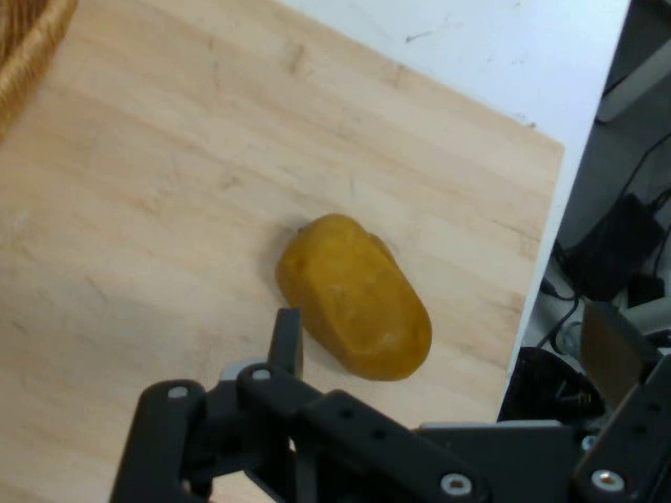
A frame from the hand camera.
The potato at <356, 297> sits 305 millimeters from the camera.
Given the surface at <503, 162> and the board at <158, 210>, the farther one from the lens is the surface at <503, 162>.
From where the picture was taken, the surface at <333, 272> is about 306 millimeters away.
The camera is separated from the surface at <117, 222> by 335 millimeters.
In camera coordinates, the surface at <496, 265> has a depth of 392 millimeters.
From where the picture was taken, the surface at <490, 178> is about 412 millimeters away.
